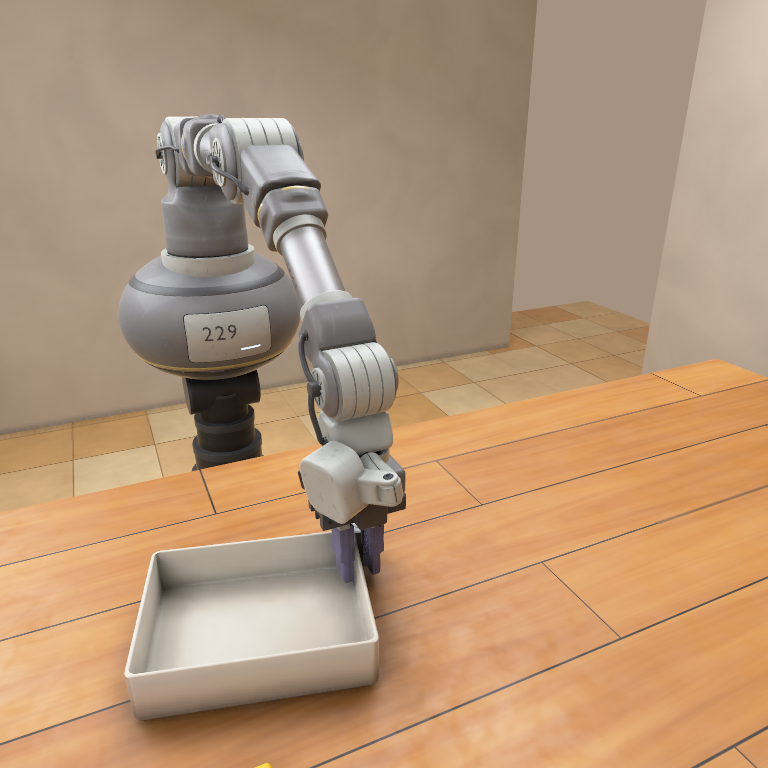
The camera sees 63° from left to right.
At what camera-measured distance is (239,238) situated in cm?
111.2

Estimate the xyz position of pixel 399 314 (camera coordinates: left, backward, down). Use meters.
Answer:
(-0.078, -3.196, -0.352)

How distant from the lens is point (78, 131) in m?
2.339

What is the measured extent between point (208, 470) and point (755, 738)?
72.6 cm

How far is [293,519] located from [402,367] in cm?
248.4

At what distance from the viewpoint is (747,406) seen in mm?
1141

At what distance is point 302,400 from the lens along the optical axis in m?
2.918

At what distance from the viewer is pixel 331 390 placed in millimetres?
589

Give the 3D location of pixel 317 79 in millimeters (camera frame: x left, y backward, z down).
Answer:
(276, -2623, -1265)

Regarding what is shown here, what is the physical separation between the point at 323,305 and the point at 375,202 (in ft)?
7.969

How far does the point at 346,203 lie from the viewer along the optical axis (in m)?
2.869

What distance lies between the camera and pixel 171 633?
64.2cm

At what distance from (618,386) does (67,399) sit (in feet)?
7.564

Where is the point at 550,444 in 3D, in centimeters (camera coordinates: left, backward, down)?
(-26.7, -101.3, 9.7)

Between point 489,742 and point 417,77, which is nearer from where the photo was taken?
point 489,742

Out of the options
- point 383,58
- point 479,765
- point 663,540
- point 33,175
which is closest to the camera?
point 479,765

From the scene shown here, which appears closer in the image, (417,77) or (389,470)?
(389,470)

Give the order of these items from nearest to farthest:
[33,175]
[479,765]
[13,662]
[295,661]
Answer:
[479,765]
[295,661]
[13,662]
[33,175]

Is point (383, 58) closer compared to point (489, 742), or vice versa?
point (489, 742)

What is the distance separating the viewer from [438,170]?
2998 mm

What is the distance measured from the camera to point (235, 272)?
1.108m

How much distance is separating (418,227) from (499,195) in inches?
18.68

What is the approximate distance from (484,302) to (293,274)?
2820 millimetres
